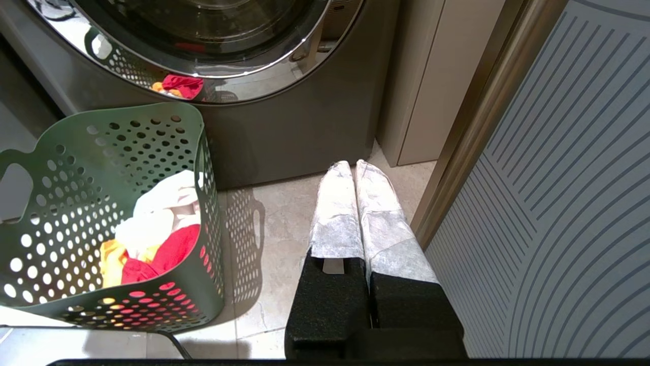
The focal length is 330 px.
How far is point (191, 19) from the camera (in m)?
0.54
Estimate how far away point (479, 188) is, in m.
0.43
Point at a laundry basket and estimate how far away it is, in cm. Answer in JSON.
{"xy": [109, 150], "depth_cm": 66.2}
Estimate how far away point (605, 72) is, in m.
0.25
